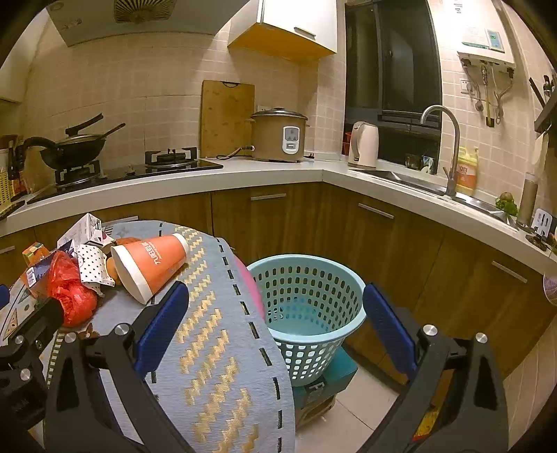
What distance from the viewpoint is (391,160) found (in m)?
1.132

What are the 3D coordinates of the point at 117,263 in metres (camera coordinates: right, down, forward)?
(-0.227, 0.053, 0.241)

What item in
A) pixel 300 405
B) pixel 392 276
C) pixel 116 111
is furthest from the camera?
pixel 116 111

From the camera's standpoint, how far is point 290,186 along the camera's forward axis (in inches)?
30.12

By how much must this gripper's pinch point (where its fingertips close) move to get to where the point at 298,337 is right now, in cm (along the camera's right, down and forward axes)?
(3.0, 12.7, 15.6)

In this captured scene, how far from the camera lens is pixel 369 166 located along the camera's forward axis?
984 mm

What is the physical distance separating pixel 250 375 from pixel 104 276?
24.8 cm

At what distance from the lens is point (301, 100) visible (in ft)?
4.065

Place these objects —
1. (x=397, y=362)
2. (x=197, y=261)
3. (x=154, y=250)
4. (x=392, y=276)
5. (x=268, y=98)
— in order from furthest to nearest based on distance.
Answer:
1. (x=268, y=98)
2. (x=392, y=276)
3. (x=197, y=261)
4. (x=154, y=250)
5. (x=397, y=362)

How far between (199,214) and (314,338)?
48.0 cm

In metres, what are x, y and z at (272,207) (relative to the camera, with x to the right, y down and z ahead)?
(-0.016, -0.066, 0.759)

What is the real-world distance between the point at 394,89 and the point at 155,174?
53.57 inches

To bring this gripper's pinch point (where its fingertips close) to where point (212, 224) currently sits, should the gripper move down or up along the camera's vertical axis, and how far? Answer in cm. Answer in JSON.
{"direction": "up", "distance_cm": 4.3}

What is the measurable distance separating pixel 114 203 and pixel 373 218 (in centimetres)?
78.2

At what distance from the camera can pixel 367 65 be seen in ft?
3.635

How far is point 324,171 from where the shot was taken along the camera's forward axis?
0.800 metres

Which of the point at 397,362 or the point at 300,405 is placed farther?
the point at 300,405

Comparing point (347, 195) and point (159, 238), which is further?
point (347, 195)

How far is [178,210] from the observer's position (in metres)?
0.568

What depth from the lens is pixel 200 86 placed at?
915 millimetres

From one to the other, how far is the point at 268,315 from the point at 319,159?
3.168ft

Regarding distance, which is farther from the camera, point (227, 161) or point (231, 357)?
point (227, 161)

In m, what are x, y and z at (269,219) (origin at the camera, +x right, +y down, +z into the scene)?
(-0.026, -0.027, 0.770)

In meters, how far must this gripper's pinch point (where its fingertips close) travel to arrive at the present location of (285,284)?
0.419

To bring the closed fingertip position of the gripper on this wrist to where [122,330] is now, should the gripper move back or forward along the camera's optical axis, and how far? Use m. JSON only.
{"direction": "back", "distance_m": 0.068}

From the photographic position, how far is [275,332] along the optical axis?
29.3cm

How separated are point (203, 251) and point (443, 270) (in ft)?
2.077
